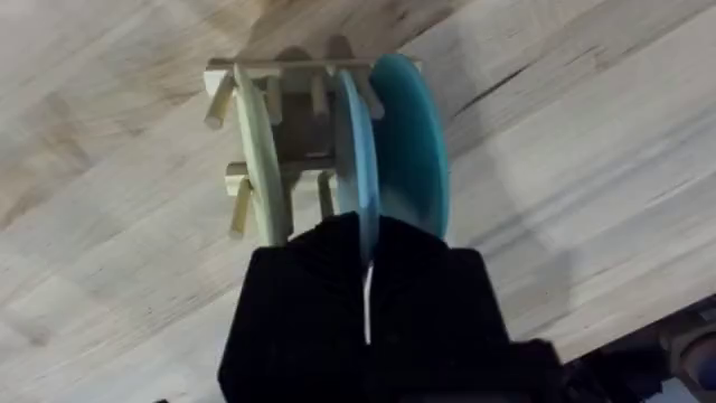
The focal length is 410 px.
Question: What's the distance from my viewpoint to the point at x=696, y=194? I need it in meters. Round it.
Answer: The point at x=696, y=194 sits about 0.35 meters away.

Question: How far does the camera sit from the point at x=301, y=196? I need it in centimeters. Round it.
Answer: Maybe 30 centimeters.

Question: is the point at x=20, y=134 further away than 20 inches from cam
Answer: no

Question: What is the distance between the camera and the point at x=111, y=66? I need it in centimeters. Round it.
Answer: Depth: 23 centimeters.

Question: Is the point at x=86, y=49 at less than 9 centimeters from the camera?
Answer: no

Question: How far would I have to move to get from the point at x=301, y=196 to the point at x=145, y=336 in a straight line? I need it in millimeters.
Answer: ~190 millimeters

